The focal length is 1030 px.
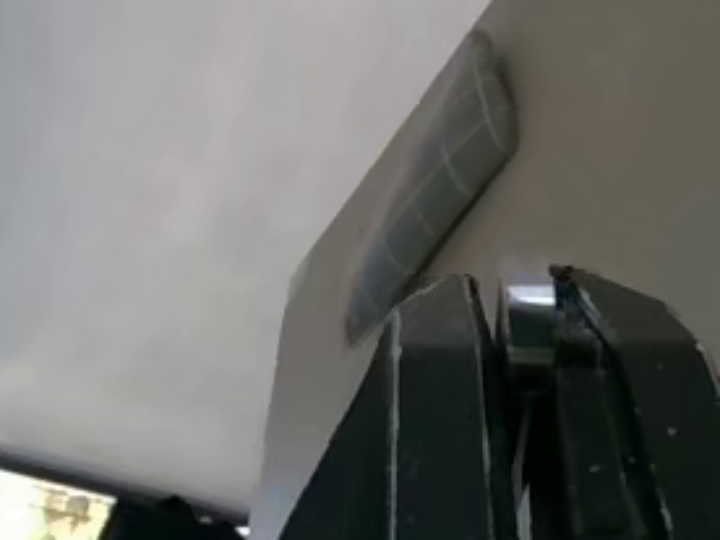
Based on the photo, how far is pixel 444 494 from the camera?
0.210 ft

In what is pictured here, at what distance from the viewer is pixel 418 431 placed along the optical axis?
0.069 metres

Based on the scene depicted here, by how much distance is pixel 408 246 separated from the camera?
2.260ft

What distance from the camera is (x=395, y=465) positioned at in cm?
6.7

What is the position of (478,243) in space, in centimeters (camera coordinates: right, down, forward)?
(7.5, -1.6, 63.8)

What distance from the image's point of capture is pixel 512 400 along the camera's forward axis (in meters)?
0.078

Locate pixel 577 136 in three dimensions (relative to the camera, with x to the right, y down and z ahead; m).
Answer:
(0.118, -0.072, 0.549)

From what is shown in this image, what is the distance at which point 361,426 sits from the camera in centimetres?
7.5

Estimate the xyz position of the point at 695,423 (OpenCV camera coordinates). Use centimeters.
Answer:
(2.3, 1.1, 7.0)

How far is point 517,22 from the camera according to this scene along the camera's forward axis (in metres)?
0.687

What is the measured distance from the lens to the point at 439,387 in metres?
0.072

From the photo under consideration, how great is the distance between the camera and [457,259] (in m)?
0.662
